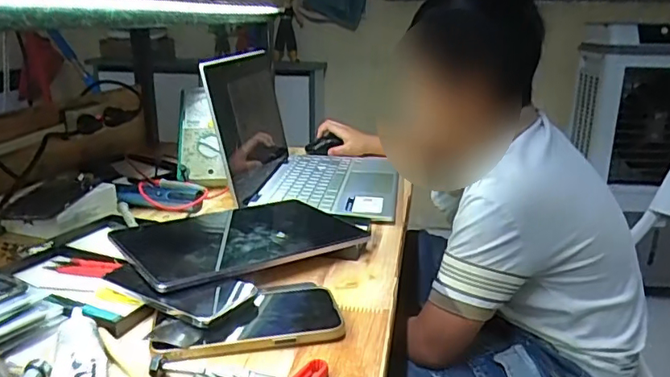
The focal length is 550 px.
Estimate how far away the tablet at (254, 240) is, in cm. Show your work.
Endpoints: (130, 264), (352, 225)
Real size: about 25.8 cm
Size in pixels = sqrt((352 - 130)^2 + (264 - 225)^2) = 225 px
Distance = focal length * real size / size in pixels = 550 * 25.8 / 225 = 63.1 cm
